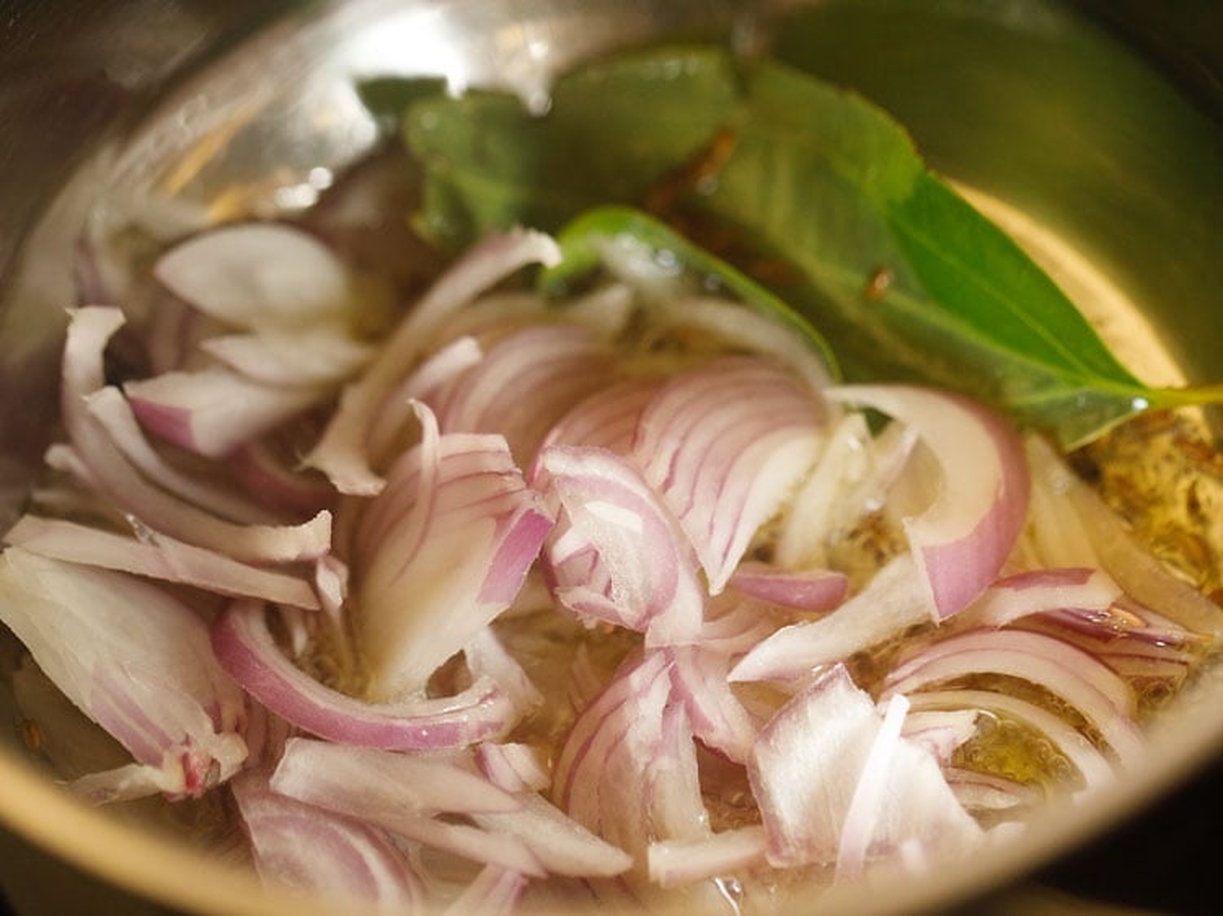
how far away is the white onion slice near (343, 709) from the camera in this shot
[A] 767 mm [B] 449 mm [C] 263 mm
C
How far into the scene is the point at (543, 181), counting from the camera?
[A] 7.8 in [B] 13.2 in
B
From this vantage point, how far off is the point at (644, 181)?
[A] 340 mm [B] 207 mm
A
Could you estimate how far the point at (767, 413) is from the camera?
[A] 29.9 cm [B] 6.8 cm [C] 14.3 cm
A
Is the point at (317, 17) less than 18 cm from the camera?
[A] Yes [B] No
B
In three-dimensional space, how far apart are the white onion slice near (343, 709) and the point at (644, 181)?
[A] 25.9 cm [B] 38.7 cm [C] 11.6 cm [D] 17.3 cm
C
